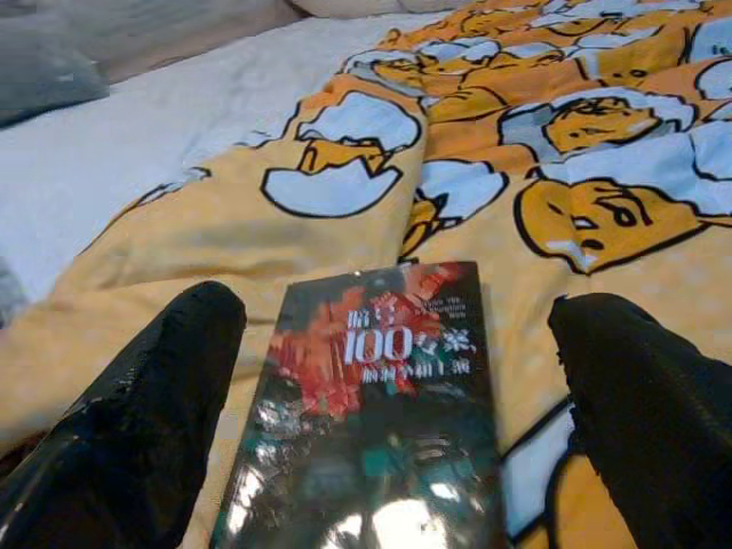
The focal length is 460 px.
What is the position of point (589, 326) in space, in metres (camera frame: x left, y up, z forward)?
(-0.043, -0.010, 0.088)

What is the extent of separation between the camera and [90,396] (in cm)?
6.2

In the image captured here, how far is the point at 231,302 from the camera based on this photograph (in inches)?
3.89

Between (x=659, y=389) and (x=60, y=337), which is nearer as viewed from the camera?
(x=659, y=389)

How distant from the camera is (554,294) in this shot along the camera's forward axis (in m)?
0.292

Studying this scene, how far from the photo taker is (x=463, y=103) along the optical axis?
1.893 feet

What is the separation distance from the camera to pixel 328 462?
23.3cm

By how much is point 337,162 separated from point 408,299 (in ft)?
0.704

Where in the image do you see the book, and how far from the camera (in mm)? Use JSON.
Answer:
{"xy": [378, 424], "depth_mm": 241}

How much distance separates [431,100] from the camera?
59.7cm

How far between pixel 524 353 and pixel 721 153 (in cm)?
27.9

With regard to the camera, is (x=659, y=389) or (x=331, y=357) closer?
(x=659, y=389)

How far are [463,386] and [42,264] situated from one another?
1.593 ft

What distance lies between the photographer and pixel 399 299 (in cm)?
30.2

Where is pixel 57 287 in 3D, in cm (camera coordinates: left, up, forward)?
(24.9, -1.2, 38.2)

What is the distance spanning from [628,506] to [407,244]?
30.2cm

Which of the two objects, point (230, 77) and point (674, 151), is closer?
point (674, 151)

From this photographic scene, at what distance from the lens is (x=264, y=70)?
104.9 centimetres
